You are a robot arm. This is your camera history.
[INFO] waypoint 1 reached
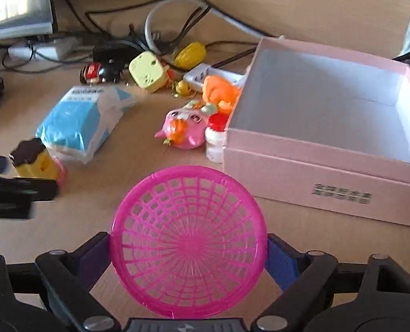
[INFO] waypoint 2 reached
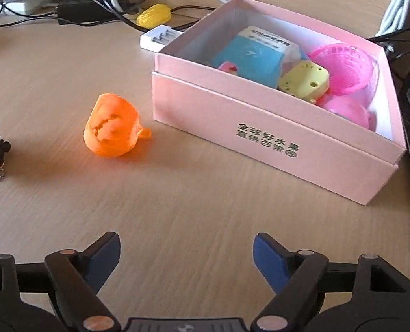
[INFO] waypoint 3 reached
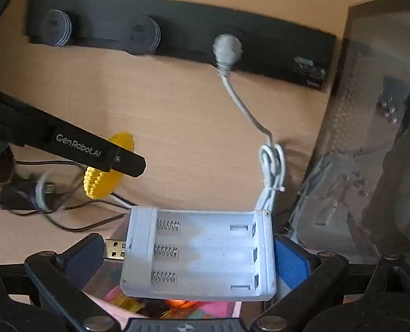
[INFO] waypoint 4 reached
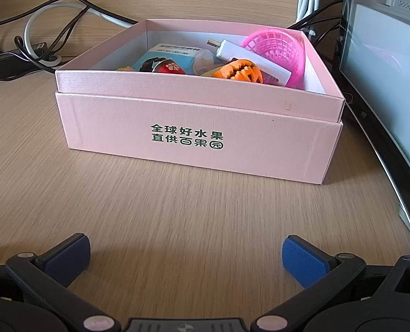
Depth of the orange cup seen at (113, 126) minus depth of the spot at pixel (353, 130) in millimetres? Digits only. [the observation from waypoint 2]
27
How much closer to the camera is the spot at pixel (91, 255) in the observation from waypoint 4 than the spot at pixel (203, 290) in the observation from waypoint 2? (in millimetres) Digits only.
24
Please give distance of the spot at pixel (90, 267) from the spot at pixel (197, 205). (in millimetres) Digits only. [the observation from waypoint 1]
54
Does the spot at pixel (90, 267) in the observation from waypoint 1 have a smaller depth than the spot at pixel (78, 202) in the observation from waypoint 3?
Yes
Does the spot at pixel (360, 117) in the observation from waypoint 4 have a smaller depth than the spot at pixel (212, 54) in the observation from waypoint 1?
Yes
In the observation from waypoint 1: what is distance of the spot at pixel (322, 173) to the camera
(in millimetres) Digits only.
218
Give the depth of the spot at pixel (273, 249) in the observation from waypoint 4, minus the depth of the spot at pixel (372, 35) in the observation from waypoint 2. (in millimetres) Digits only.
-177
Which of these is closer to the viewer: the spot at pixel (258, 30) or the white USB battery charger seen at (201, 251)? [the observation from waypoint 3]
white USB battery charger seen at (201, 251)
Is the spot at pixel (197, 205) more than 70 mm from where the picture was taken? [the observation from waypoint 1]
Yes
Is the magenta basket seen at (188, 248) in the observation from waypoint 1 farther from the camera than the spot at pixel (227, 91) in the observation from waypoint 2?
No
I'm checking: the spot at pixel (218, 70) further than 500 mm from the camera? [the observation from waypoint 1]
No
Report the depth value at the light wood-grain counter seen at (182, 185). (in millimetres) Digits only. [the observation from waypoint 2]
214
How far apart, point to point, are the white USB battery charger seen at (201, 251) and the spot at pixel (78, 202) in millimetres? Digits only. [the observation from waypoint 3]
476
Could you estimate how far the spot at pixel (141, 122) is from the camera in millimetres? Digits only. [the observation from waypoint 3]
468
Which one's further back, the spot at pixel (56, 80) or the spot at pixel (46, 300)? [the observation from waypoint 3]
spot at pixel (56, 80)
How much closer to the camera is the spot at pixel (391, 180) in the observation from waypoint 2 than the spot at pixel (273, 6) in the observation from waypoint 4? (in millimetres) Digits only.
108
